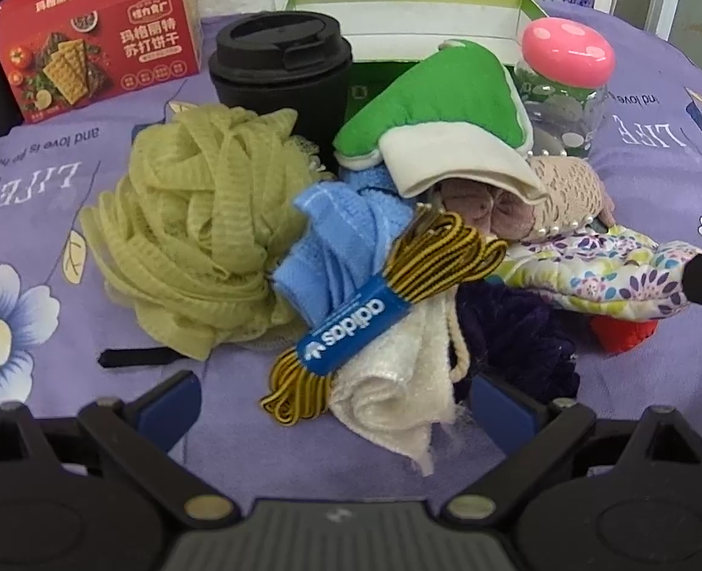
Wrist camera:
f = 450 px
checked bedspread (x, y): not in view
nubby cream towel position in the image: (400,379)
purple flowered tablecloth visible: yes
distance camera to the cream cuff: 8 inches
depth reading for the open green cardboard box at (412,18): 18 inches
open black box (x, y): not found
